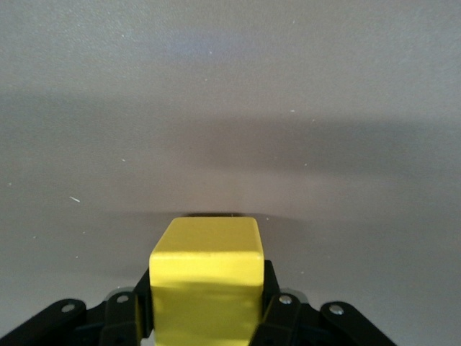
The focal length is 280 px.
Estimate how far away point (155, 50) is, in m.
0.149
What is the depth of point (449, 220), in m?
0.177
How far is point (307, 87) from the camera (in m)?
0.154
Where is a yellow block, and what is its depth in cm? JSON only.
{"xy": [207, 259], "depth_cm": 12.8}
